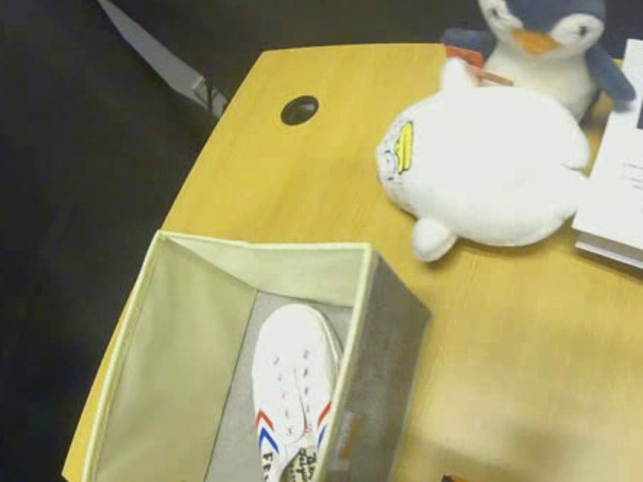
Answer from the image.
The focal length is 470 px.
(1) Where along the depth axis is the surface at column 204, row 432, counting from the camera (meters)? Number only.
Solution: 0.420
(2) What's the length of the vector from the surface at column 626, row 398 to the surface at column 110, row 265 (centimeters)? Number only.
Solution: 99.0
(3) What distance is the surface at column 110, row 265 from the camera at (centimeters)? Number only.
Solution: 98.5
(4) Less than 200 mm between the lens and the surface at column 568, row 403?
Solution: nope
